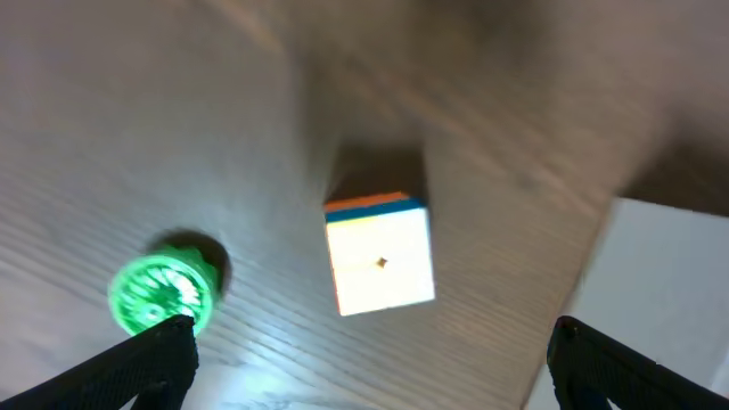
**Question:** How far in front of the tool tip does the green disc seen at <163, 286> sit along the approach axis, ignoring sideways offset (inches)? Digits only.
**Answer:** 3

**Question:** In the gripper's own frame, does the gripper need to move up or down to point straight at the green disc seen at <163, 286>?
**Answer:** down

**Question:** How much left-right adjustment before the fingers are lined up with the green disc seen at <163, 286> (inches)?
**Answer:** 4 to the left

